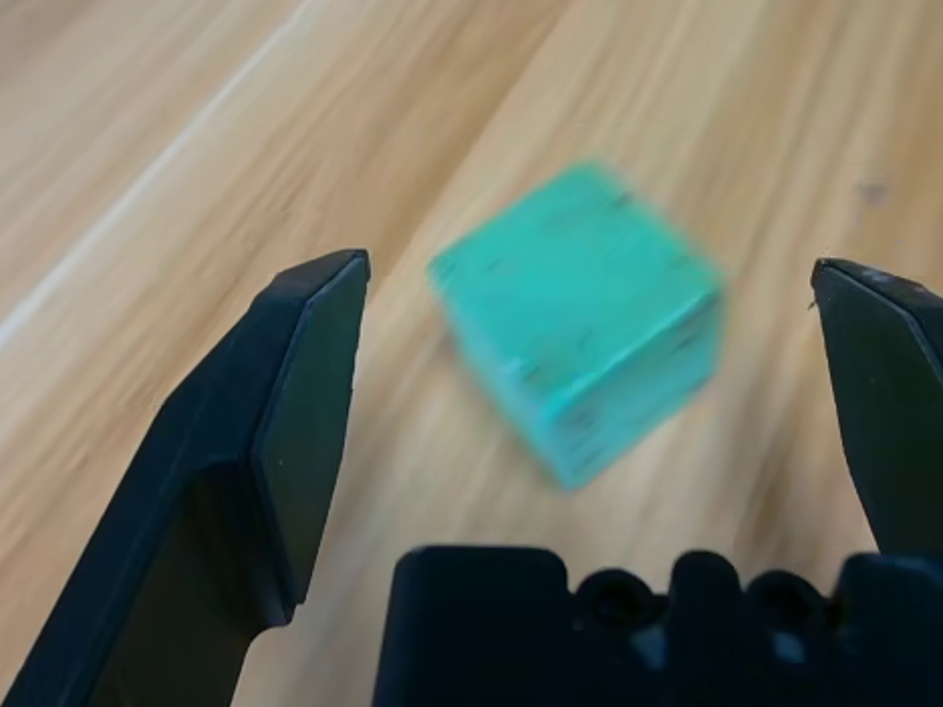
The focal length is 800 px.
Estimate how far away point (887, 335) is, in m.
0.099
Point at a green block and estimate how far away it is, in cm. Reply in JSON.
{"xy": [583, 305], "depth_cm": 13.3}
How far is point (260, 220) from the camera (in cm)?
21.2
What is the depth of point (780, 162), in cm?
19.9
